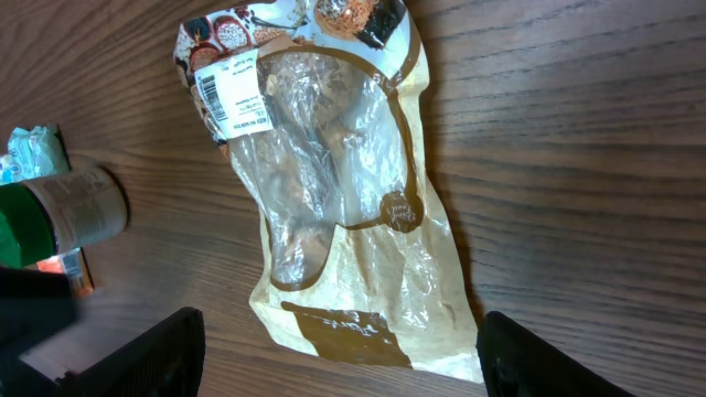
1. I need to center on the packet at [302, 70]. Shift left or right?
Left.
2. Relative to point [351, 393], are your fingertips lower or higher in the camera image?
Higher.
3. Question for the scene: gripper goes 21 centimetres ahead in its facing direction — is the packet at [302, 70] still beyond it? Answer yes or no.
No.
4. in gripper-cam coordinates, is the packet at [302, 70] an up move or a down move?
Up.
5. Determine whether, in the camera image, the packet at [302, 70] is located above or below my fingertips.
Above.
